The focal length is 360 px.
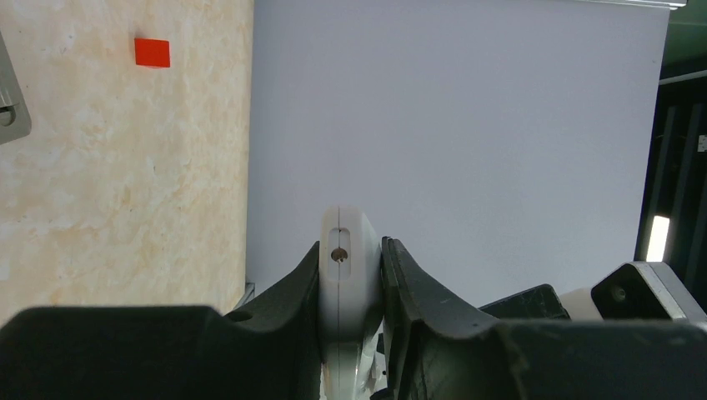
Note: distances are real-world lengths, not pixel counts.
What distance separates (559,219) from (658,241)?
1.714m

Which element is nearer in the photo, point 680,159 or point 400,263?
point 400,263

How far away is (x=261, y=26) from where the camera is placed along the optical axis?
803mm

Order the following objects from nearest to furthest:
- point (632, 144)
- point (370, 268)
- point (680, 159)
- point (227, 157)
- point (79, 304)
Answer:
1. point (370, 268)
2. point (79, 304)
3. point (227, 157)
4. point (632, 144)
5. point (680, 159)

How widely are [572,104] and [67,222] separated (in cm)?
93.5

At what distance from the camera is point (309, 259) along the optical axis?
121 millimetres

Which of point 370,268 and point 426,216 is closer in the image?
point 370,268

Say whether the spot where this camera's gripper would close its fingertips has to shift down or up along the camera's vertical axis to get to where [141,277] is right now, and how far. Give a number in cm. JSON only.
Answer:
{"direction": "down", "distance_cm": 6.6}

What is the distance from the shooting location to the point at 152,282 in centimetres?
41.9

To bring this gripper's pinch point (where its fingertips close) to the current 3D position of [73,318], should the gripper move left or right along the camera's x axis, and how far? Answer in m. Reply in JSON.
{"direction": "left", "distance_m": 0.026}

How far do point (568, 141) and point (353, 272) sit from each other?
0.890 m

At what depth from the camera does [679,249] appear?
192.4 centimetres

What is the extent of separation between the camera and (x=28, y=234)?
0.249 metres

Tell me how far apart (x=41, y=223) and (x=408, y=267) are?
0.286 metres

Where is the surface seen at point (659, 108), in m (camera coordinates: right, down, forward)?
(1.736, -0.529, 2.063)

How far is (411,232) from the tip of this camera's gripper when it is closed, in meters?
0.731

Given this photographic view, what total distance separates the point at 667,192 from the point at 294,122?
2224 mm

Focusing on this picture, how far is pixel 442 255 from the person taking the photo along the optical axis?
874 millimetres

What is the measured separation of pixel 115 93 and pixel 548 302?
1.292 feet

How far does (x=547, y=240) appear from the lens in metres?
0.867

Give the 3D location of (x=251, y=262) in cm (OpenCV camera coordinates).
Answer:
(-26.4, 15.1, 87.9)

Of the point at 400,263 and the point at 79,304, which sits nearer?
the point at 400,263

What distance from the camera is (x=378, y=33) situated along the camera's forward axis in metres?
0.808

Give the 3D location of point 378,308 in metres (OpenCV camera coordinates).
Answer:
(0.006, 0.035, 0.116)

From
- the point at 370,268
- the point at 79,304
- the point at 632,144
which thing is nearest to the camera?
the point at 370,268

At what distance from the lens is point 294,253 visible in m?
0.878

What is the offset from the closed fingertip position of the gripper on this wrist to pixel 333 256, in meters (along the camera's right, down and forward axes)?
(-0.008, -0.002, -0.036)
